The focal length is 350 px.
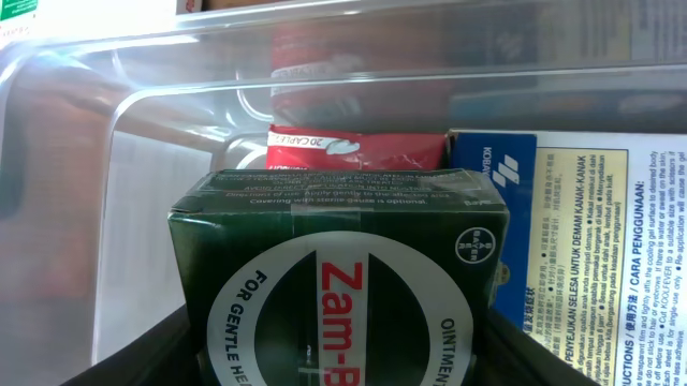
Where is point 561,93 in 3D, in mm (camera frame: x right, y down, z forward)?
(93, -41, 145)

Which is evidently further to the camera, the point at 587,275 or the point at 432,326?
the point at 587,275

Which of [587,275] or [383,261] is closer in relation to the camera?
[383,261]

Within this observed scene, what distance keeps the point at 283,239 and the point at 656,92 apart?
0.16 meters

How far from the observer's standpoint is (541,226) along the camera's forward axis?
11.9 cm

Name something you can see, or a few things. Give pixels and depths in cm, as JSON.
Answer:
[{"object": "blue-white box", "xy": [585, 214], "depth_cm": 11.6}, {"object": "red box", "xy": [344, 150], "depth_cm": 13.7}, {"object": "dark green box", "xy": [334, 280], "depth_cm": 6.7}]

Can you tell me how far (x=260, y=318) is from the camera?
0.231 ft

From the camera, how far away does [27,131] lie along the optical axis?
0.23 m

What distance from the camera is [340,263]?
6.6 cm

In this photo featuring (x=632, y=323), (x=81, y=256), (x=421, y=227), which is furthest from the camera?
(x=81, y=256)

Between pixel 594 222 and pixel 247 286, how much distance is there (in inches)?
4.47

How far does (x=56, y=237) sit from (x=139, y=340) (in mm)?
213

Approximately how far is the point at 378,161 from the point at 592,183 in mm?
73

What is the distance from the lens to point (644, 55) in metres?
0.14

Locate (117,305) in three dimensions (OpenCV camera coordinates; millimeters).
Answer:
(-132, 68, 205)

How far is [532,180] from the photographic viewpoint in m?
0.12

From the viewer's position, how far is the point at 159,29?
0.17m

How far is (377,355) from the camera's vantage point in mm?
74
